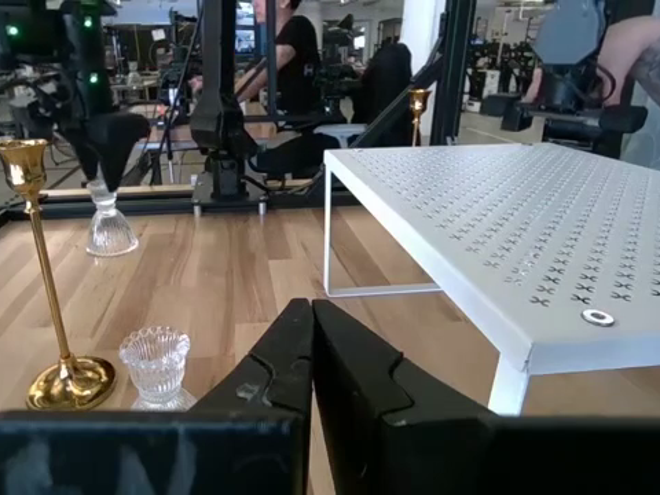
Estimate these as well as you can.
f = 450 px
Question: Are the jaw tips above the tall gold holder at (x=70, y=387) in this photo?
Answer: Yes

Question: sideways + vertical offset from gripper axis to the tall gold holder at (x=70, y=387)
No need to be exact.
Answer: Left by 16 centimeters; down by 16 centimeters

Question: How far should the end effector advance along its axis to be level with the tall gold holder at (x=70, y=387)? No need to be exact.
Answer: 19 centimeters

